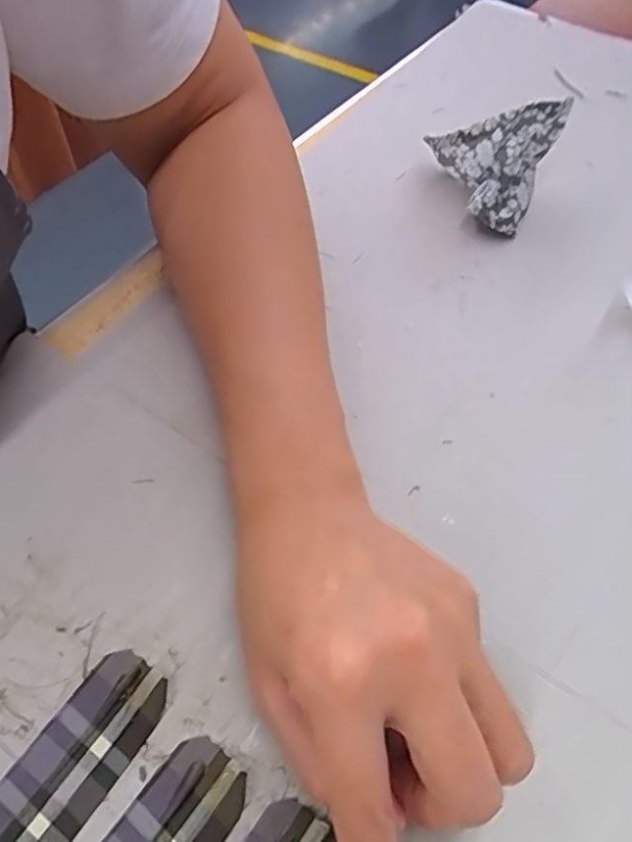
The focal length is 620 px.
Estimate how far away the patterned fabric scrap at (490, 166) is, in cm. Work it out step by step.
Edge pixels: (427, 145), (573, 98)
Physical span ≈ 9.1 cm
Span in the image = √((573 − 427)² + (145 − 98)²) = 153 px
Depth = focal length × physical span / span in the image = 620 × 9.1 / 153 = 36.9 cm
